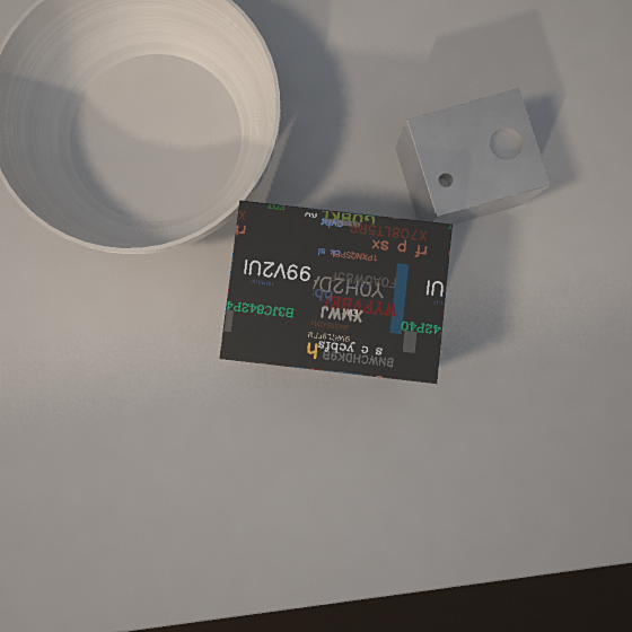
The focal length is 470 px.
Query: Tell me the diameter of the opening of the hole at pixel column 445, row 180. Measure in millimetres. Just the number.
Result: 9
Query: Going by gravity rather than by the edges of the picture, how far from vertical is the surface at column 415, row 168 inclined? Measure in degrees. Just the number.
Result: 1
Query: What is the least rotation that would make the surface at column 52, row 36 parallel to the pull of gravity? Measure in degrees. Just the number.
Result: 27
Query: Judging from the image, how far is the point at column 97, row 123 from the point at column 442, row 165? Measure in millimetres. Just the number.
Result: 228
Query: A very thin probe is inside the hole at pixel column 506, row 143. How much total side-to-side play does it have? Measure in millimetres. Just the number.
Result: 19
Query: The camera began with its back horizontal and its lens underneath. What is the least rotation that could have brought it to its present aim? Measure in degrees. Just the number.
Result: 4
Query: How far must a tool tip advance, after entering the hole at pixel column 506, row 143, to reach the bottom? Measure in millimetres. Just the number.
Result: 4
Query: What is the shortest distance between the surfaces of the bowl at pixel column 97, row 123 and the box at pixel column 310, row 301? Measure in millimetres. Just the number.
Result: 5
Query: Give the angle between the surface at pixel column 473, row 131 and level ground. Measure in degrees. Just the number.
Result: 0
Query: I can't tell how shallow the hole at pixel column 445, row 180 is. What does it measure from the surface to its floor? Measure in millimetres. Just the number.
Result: 9
